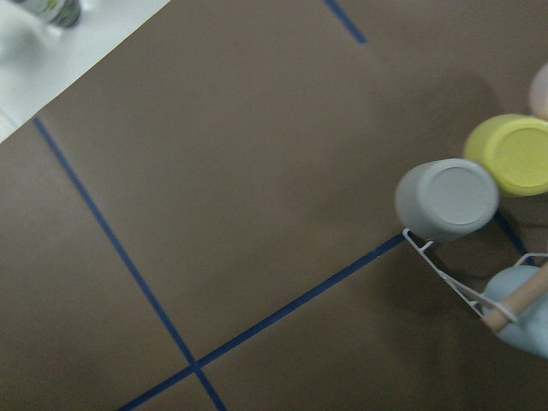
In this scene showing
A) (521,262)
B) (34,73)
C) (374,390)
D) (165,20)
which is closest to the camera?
(521,262)

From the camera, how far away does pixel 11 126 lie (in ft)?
2.18

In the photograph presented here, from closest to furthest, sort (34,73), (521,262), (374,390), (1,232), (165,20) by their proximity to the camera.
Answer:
1. (521,262)
2. (374,390)
3. (165,20)
4. (1,232)
5. (34,73)

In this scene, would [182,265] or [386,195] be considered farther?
[182,265]

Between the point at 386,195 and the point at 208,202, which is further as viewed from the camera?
the point at 208,202

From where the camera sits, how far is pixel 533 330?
0.973 ft

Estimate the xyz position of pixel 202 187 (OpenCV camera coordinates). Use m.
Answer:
(-0.090, -0.025, 0.500)

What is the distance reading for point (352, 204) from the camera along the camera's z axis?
1.536 ft

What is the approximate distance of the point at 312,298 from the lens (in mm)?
477

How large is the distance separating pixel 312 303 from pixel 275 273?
57mm

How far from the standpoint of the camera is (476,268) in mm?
446

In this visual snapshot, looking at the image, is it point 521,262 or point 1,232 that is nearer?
point 521,262

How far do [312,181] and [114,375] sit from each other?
14.31 inches

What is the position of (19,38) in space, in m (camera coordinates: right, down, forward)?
(-0.429, -0.286, 0.666)

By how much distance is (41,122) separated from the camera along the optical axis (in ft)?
1.77

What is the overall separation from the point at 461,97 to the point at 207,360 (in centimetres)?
43.5

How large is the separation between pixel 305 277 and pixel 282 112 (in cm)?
20.1

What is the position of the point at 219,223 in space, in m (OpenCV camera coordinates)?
(-0.068, 0.019, 0.497)

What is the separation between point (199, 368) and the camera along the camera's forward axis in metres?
0.50

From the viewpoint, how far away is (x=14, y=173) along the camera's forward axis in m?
0.55

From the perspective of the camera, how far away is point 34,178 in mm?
541

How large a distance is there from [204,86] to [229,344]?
1.061 feet

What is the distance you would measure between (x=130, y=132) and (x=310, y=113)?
0.766ft
